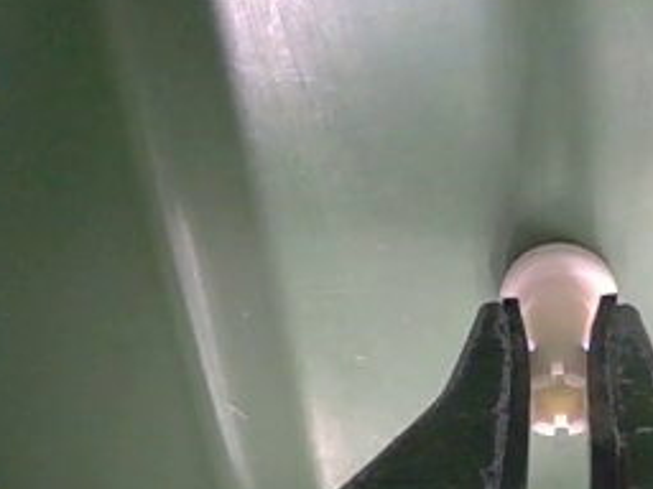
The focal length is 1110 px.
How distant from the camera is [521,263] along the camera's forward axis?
16.2 cm

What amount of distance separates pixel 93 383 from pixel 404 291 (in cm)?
4.8

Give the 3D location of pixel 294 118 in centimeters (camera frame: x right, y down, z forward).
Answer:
(-0.4, -1.8, 15.9)

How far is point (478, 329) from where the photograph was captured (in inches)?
5.12

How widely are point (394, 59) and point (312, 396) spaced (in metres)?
0.060

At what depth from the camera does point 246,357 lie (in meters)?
0.181

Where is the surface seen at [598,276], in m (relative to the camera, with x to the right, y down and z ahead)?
(0.040, 0.005, 0.159)

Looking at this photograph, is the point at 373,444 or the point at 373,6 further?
the point at 373,444

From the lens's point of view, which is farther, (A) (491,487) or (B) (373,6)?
(B) (373,6)

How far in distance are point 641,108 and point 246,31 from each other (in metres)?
0.055

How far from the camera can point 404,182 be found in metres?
0.161

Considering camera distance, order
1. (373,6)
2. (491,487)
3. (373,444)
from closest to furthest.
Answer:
1. (491,487)
2. (373,6)
3. (373,444)

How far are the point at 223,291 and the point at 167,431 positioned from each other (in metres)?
0.022

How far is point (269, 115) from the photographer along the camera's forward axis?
16.0 cm

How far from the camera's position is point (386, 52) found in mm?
152

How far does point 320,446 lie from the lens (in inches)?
7.42

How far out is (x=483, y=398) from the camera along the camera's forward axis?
0.107m

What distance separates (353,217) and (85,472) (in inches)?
1.98

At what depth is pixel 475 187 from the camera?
0.160m

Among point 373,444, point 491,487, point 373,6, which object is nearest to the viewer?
point 491,487

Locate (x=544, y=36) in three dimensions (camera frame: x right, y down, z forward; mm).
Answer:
(29, -28, 146)

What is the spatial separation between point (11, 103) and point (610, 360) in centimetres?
7.0
